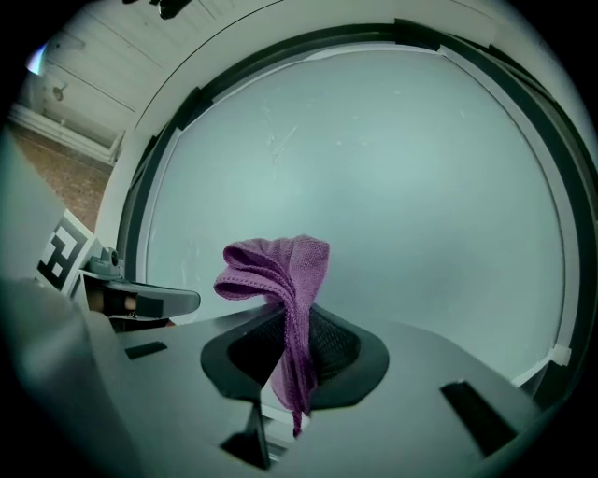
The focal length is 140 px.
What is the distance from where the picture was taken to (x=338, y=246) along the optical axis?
21.7 centimetres

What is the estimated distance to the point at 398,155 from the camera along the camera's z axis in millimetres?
203

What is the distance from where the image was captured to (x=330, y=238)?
22.4cm

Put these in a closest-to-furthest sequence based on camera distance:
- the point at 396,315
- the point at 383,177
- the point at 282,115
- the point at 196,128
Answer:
1. the point at 396,315
2. the point at 383,177
3. the point at 282,115
4. the point at 196,128

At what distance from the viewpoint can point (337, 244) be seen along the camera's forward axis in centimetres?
21.9

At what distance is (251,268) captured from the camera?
0.340 ft

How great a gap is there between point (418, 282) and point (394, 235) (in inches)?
3.11

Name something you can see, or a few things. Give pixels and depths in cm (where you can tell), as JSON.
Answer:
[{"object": "cloth", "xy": [285, 281], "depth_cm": 9.8}, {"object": "glass", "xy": [392, 188]}]

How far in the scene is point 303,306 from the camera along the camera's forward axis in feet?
0.295

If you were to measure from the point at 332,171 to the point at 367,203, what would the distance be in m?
0.088

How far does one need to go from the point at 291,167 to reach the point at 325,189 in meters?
0.093

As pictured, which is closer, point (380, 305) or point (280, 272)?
point (280, 272)

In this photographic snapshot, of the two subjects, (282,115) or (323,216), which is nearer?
(323,216)

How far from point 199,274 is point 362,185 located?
0.430 metres

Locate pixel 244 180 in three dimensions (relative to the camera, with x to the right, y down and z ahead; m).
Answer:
(-0.133, -0.138, 0.318)

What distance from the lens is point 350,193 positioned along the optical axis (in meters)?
0.224

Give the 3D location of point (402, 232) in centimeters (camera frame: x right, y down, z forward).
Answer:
(15.6, -0.6, 18.6)

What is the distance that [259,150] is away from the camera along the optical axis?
320 mm
